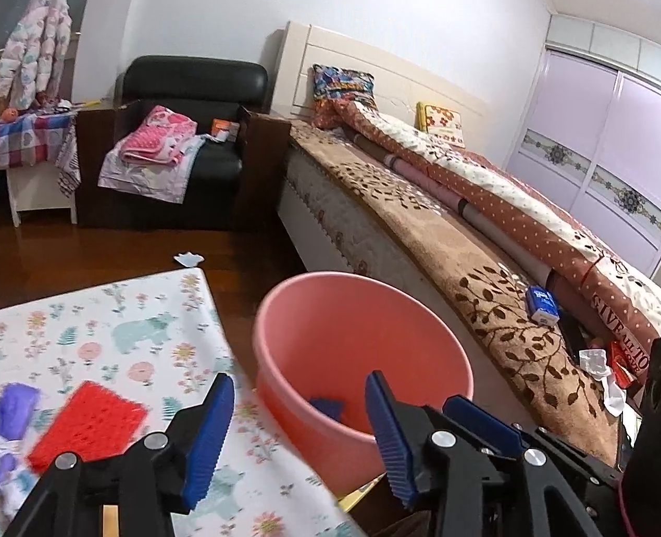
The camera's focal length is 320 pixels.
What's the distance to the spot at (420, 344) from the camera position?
37.1 cm

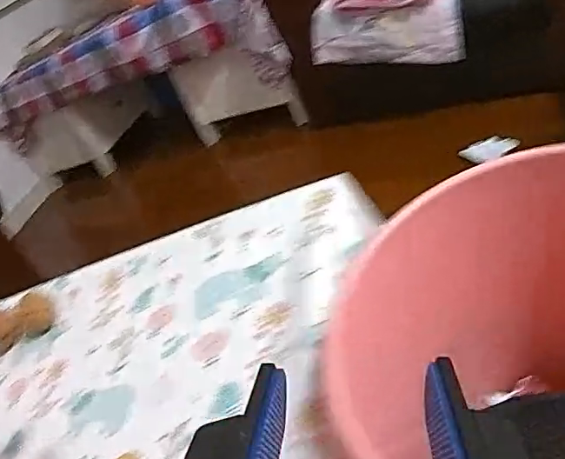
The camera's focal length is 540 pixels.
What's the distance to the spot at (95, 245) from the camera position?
166.9 cm

